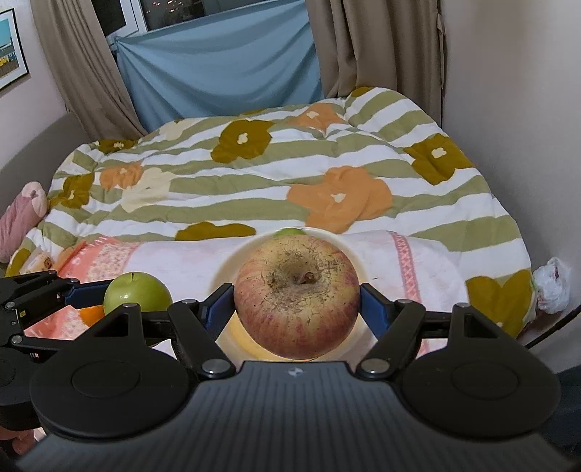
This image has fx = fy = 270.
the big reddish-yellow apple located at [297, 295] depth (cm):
11.4
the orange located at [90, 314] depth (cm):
30.1
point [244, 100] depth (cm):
141.3
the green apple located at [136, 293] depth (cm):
15.4
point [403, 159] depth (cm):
75.5
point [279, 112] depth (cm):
117.6
